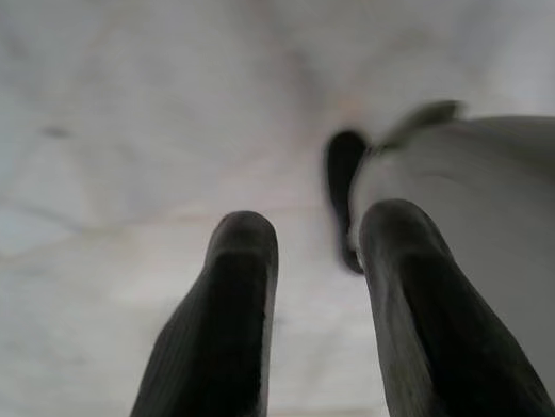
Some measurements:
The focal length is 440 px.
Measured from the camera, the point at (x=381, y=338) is 8.1 cm away.
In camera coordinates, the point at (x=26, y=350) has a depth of 73.9 cm.
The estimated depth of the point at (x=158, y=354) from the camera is 6.4 cm.
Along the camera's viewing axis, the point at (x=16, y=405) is 76.2 cm out.
